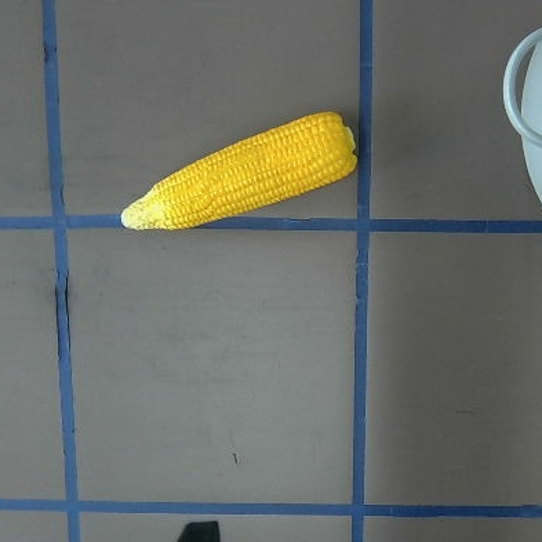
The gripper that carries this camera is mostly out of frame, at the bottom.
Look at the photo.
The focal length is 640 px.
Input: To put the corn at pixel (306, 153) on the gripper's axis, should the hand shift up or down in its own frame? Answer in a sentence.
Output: In the gripper's frame, the vertical direction toward the corn at pixel (306, 153) is up.
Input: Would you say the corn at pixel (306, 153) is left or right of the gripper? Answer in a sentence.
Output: With respect to the fingers, the corn is located on the left.
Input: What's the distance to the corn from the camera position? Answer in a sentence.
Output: As far as I can tell, the corn is 45.2 centimeters from the camera.
